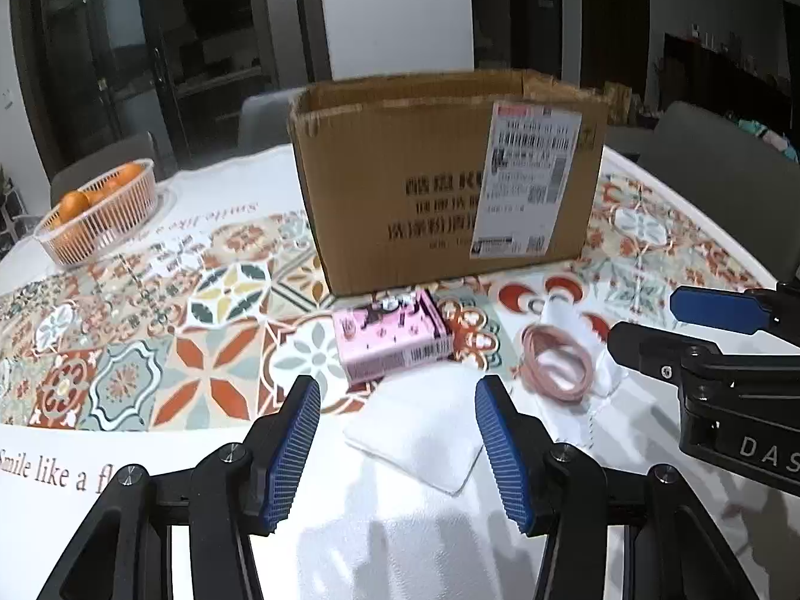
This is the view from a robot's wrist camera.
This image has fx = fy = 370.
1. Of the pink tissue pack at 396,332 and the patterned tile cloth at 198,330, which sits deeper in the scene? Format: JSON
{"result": "patterned tile cloth"}
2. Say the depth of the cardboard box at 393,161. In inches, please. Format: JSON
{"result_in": 8.9}
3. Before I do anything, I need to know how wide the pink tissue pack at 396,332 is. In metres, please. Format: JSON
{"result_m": 0.068}
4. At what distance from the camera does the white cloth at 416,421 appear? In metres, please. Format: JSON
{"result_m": 0.209}
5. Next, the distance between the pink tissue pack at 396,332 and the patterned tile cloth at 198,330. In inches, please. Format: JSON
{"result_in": 7.1}
